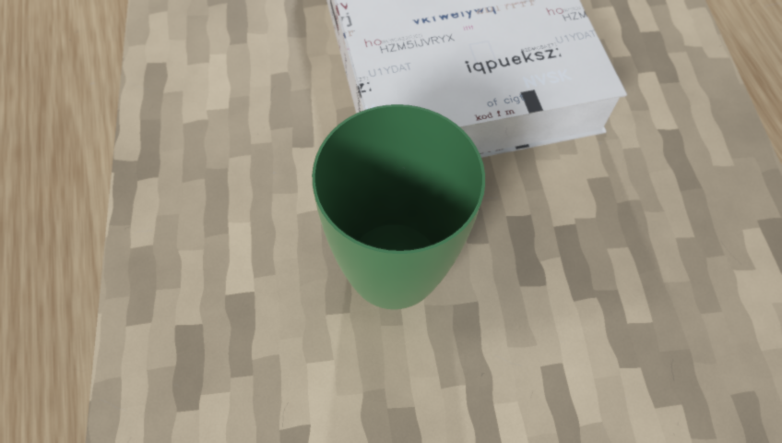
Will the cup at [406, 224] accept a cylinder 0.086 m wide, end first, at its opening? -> No
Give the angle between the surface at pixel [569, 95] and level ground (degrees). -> ~0 degrees
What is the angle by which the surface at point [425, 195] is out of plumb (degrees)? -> ~8 degrees
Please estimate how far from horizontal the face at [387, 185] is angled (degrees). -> ~82 degrees
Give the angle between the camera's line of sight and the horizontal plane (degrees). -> ~63 degrees
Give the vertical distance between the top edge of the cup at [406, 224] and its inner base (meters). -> ~0.083 m
